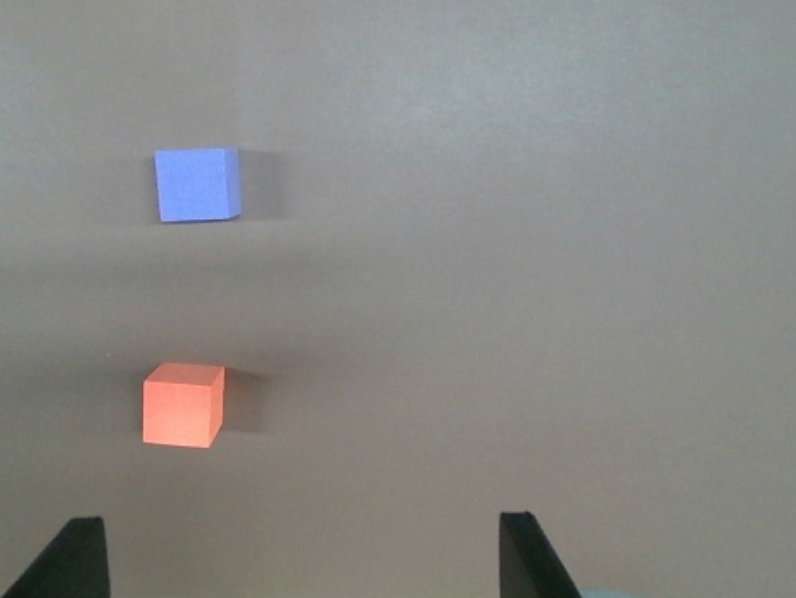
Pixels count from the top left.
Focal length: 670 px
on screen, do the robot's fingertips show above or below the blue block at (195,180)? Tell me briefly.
The robot's fingertips appear below the blue block at (195,180) in the camera image.

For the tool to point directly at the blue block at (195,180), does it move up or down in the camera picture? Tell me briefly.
Up.

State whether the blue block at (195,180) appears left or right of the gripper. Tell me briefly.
Hmm, left.

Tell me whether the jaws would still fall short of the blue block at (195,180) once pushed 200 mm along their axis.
yes

